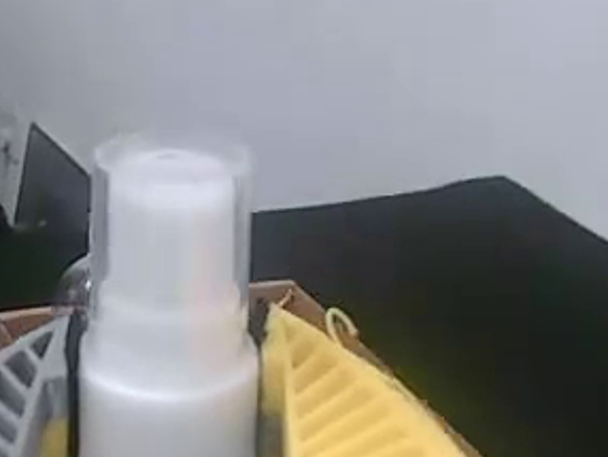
the surface at (351, 158) depth: 35.1 in
the surface at (251, 9) observed depth: 37.8 in
the surface at (560, 107) range from camera: 28.6 in
3D distance between the surface at (502, 132) and the surface at (419, 373): 10.1 in
straight-line distance the surface at (32, 130) to the surface at (143, 385): 50.8 in
the surface at (419, 373) distance from viewpoint: 23.1 in
sensor-to-surface at (32, 130) distance: 52.9 in
depth to the surface at (502, 132): 30.2 in
